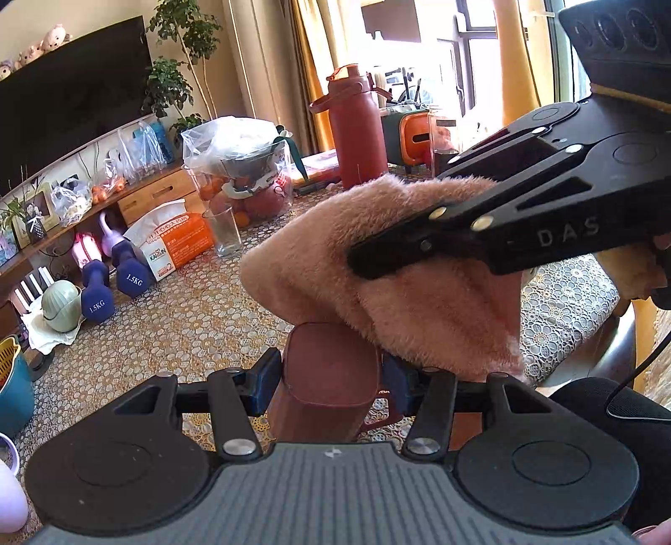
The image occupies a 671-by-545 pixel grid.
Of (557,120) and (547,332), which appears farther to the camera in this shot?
(547,332)

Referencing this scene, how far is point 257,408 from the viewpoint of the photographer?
0.10m

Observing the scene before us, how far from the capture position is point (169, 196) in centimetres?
147.4

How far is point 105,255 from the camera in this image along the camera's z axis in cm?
139.5

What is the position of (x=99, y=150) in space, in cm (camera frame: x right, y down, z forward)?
(-136.7, -75.6, 135.2)

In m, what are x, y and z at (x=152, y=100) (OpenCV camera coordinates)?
(-0.983, -0.982, 1.307)

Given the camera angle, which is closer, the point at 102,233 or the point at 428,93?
the point at 102,233

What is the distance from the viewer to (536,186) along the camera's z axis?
0.08 m

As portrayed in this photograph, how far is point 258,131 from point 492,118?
8.520 ft

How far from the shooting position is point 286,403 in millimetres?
142

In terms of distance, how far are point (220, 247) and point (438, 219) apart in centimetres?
47.1

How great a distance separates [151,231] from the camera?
0.48 meters

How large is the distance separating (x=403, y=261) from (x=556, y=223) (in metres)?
0.07

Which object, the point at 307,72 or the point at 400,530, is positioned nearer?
the point at 400,530

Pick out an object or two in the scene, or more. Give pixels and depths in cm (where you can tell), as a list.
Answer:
- patterned tablecloth (189, 327): 37.5 cm
- empty glass (224, 231)
- dark brown square container (325, 365): 14.3 cm
- orange tissue box (176, 243): 48.8 cm
- fluffy pink cloth (420, 302): 12.3 cm
- red thermos (357, 130): 54.1 cm

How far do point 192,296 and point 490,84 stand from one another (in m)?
3.00

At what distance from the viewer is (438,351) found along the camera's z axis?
0.381ft

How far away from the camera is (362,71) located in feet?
1.66
